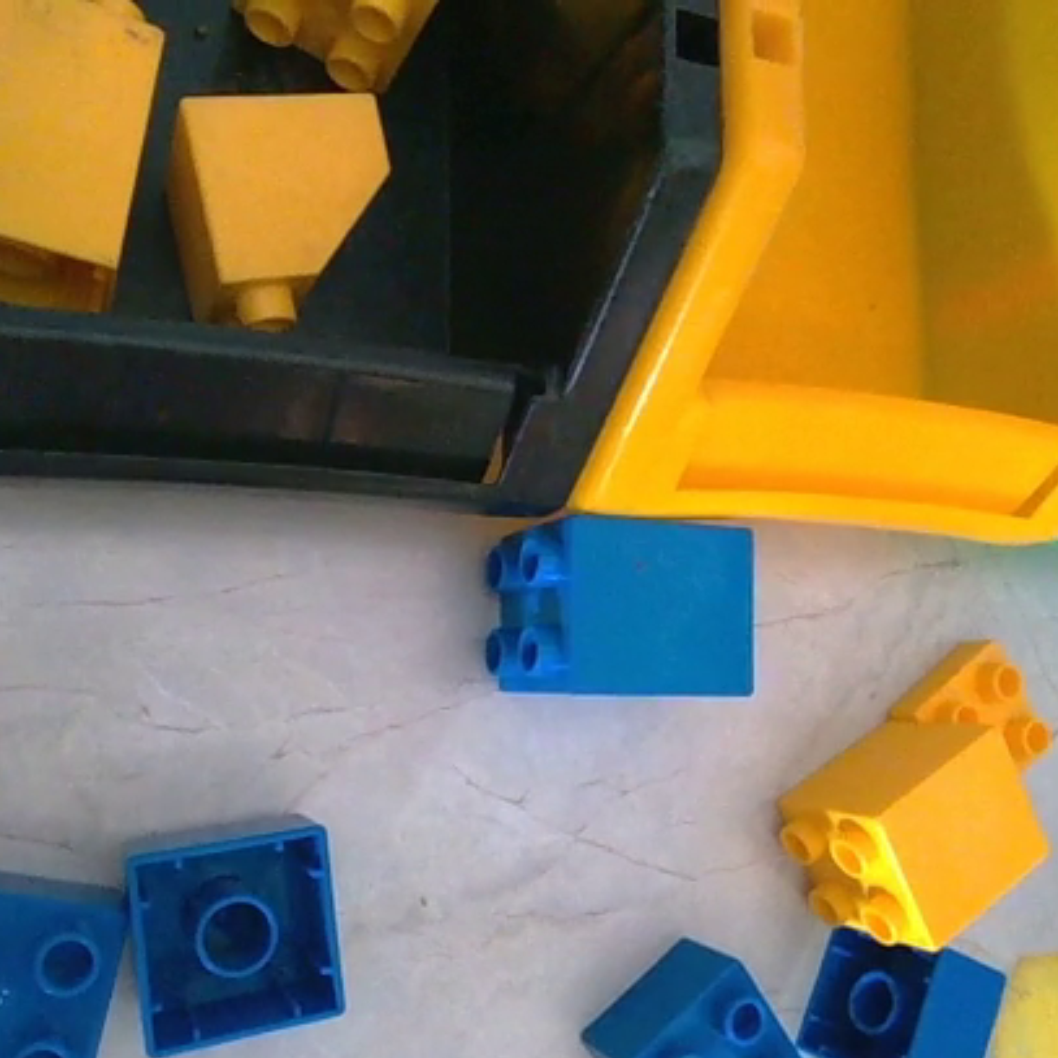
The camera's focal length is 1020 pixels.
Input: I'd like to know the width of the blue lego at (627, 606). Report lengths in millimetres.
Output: approx. 31 millimetres
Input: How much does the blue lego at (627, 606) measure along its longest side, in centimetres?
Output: approx. 4.8 centimetres
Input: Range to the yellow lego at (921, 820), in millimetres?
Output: approx. 204 millimetres
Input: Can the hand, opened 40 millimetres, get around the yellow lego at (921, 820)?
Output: no
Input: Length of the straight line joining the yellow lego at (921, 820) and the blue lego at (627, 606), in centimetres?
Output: approx. 7.9 centimetres
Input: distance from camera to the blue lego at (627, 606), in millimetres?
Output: approx. 181 millimetres
